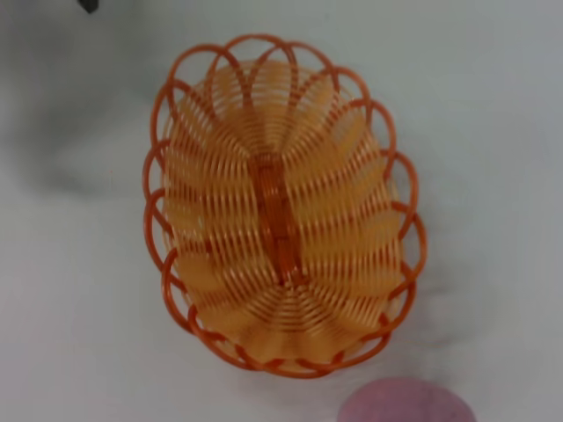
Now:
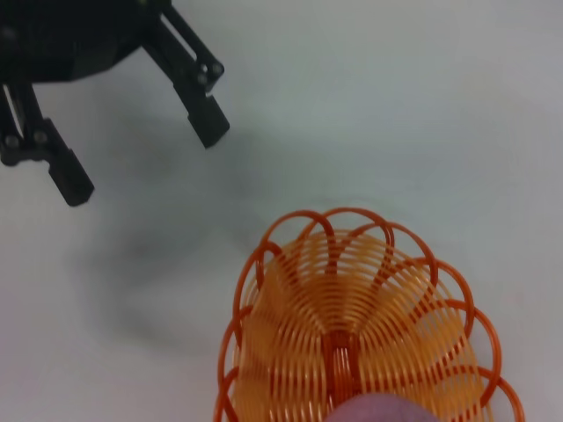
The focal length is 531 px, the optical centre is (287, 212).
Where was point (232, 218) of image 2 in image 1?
[152, 78]
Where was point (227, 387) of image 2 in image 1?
[154, 200]
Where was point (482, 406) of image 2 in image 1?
[385, 181]
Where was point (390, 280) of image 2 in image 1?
[302, 100]
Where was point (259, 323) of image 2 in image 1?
[181, 153]
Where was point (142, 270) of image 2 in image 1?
[76, 138]
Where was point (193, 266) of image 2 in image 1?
[123, 126]
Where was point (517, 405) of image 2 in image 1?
[413, 171]
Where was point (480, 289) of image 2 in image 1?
[394, 97]
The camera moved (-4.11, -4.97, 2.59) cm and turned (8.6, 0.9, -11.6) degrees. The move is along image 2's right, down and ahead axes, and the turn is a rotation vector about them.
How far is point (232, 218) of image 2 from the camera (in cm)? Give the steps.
Match in image 1: (152, 78)
Lens distortion: small
Without the rotation = (152, 78) rotated by (-8.6, -0.9, 11.6) degrees = (168, 135)
Shift in y = 135 − 218 = -83 px
Pixels from centre = 135 − 212 = -77 px
Depth = (focal length × move down − pixels from centre × move ahead) / shift = (531 × (-4.97) − (-77) × 2.59) / (-83) = (-2639.07 − (-199.43)) / (-83) = -2439.64 / (-83) = 29.4 cm
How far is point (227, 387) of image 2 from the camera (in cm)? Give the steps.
Match in image 1: (154, 200)
Lens distortion: small
Without the rotation = (154, 200) rotated by (-8.6, -0.9, 11.6) degrees = (142, 252)
Shift in y = 252 − 387 = -135 px
Pixels from centre = 252 − 212 = 40 px
Depth = (focal length × move down − pixels from centre × move ahead) / shift = (531 × (-4.97) − 40 × 2.59) / (-135) = (-2639.07 − 103.6) / (-135) = -2742.67 / (-135) = 20.3 cm
